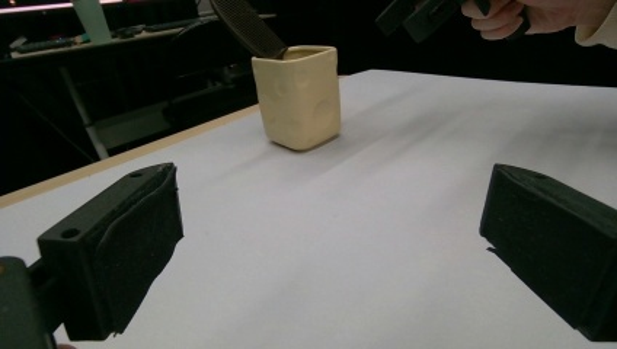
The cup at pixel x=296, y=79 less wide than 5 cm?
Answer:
No
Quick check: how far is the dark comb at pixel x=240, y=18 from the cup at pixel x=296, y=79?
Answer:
10.1 cm
